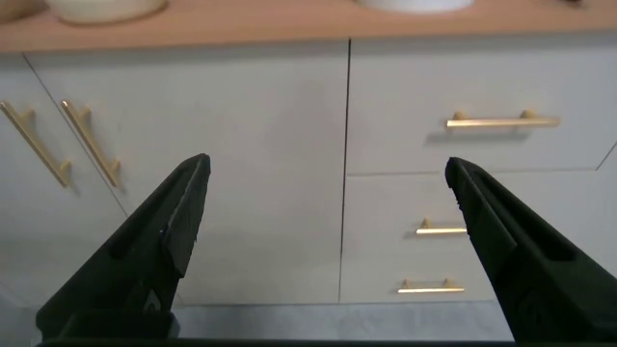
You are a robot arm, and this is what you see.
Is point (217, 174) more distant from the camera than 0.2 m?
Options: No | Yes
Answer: Yes
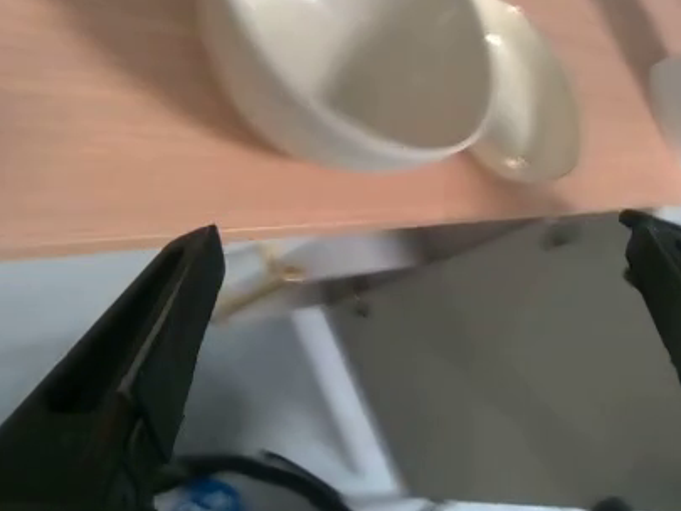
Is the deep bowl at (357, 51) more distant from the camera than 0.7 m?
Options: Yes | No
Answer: No
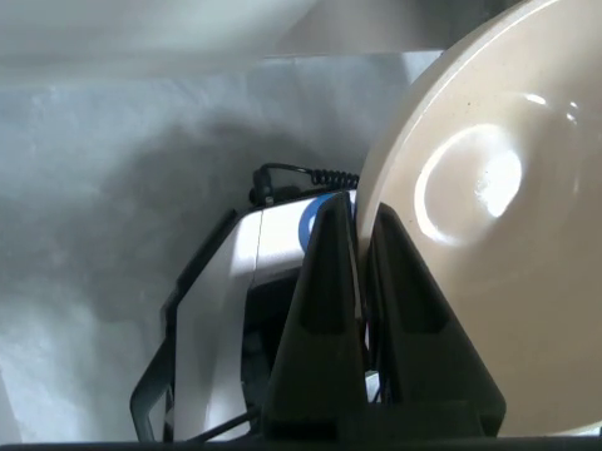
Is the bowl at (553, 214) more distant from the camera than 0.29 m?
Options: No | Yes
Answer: No
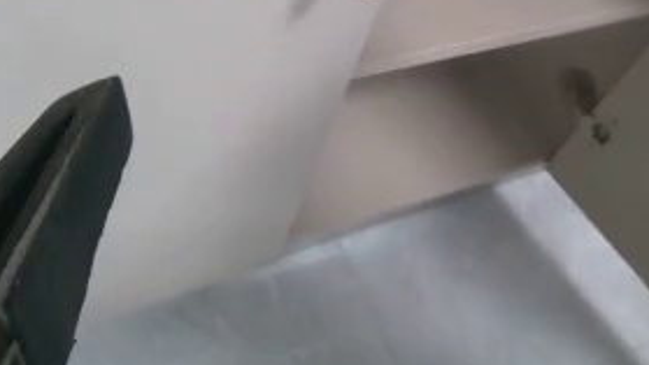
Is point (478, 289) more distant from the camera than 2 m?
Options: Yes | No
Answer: No
